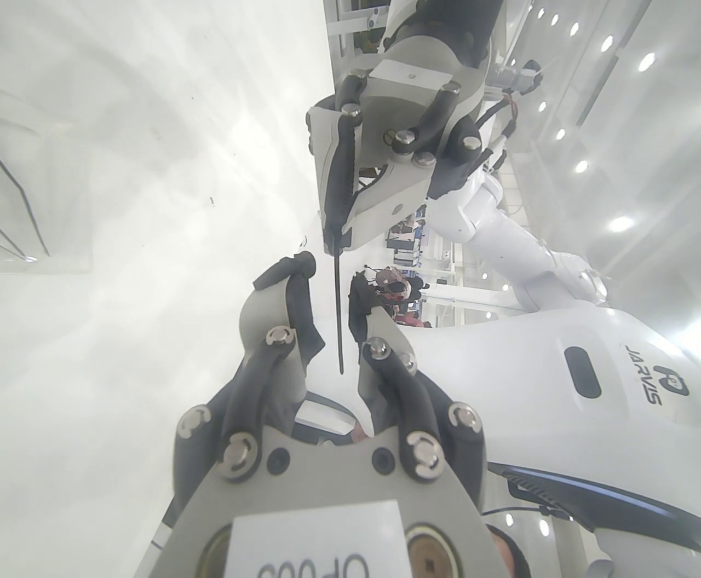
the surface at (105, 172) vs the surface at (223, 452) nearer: The surface at (223, 452)
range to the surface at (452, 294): 4.72 m
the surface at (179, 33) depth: 0.24 m
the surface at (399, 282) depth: 4.14 m
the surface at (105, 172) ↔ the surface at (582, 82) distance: 6.73 m
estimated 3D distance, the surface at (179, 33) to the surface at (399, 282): 4.09 m
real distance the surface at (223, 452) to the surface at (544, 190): 6.47 m
